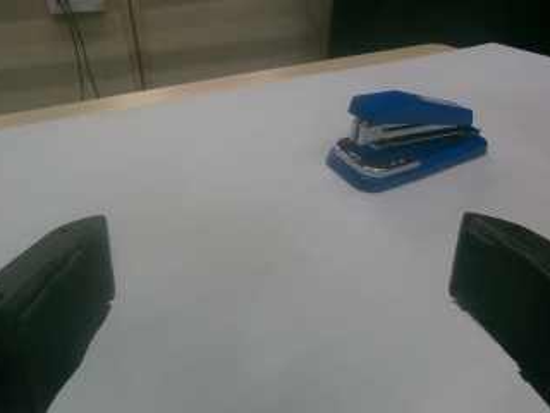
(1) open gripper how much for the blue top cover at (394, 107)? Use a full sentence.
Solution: The real-world width of the blue top cover at (394, 107) is close to 22 mm.
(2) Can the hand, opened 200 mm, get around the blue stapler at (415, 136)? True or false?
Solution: true
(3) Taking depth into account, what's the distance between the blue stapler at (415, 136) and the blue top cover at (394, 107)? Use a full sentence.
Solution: Going straight from the blue stapler at (415, 136) to the blue top cover at (394, 107) covers 41 mm.
